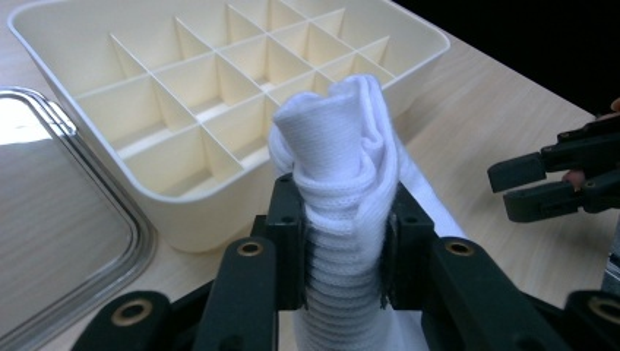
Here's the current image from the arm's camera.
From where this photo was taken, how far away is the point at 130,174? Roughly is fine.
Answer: 15 centimetres.
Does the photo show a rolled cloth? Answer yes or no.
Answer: Yes.
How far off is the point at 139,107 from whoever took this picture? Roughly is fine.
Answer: 24 centimetres.
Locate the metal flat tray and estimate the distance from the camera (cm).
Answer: 110,242, 20 centimetres
